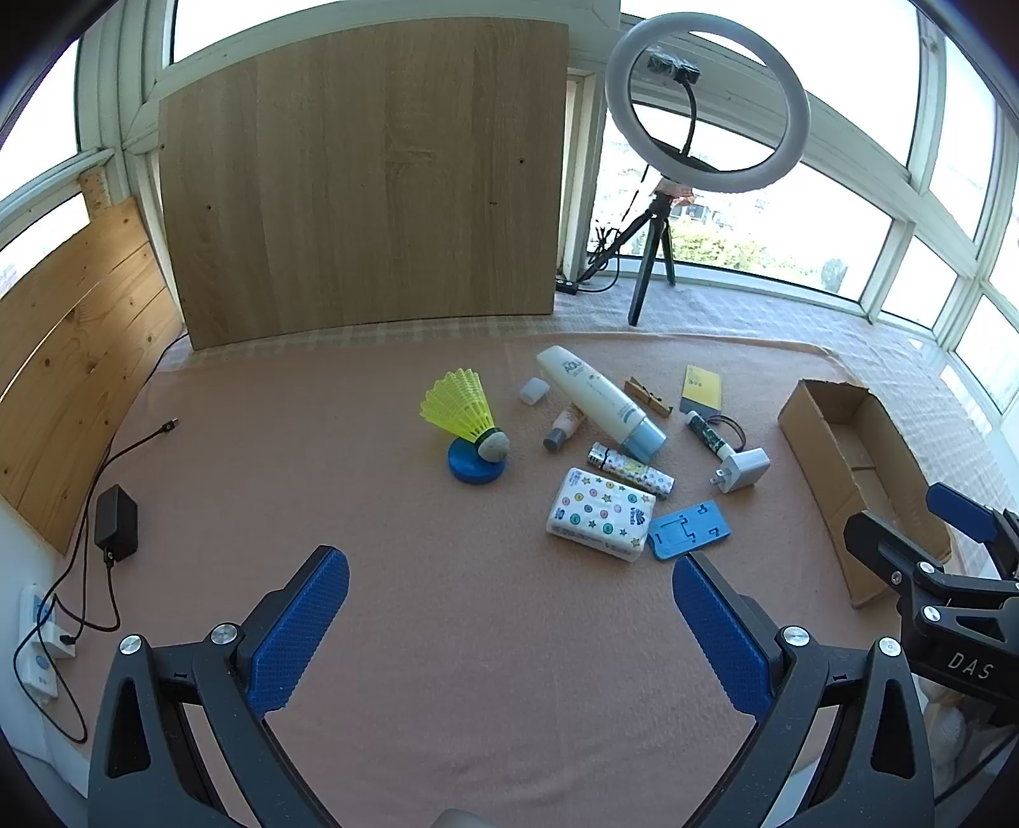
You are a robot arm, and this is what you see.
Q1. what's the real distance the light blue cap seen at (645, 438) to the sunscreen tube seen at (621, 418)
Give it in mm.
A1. About 29 millimeters.

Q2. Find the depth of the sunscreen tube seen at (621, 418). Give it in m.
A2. About 0.343 meters.

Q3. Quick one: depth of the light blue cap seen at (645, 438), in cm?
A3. About 33.9 centimeters.

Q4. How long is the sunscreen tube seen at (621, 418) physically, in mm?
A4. About 142 millimeters.

